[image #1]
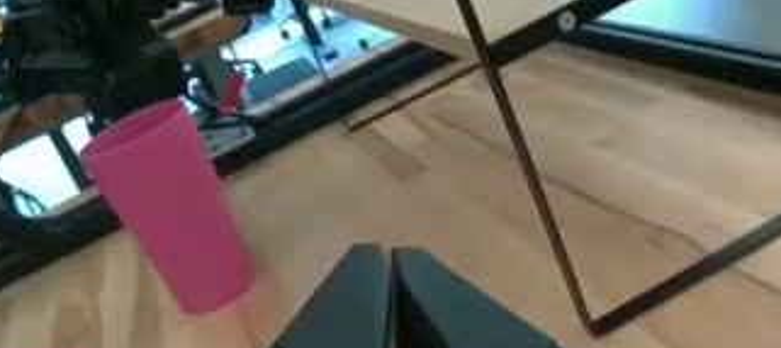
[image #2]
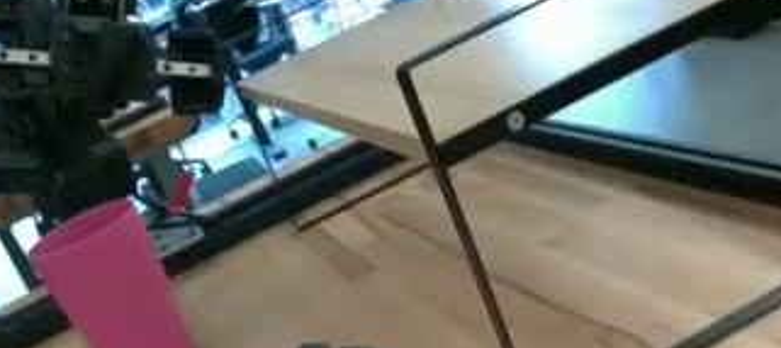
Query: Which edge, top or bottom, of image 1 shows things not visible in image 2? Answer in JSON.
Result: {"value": "bottom"}
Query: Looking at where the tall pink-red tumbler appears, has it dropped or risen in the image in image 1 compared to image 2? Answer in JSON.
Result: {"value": "risen"}
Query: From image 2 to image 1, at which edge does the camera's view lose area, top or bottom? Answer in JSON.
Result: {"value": "top"}
